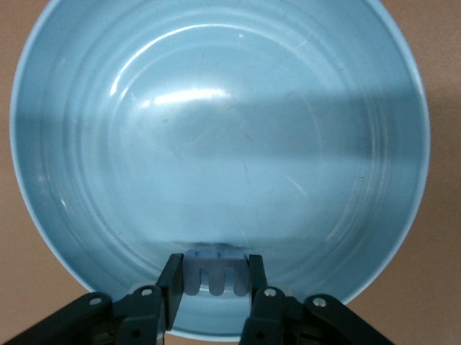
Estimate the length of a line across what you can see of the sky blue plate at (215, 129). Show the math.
True size ≈ 19.6 cm
Edges: (12, 151), (429, 151)
Apparent size = 429 - 12 = 417 px
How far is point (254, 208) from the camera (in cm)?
15.8
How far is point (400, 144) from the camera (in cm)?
12.8
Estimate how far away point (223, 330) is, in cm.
16.0
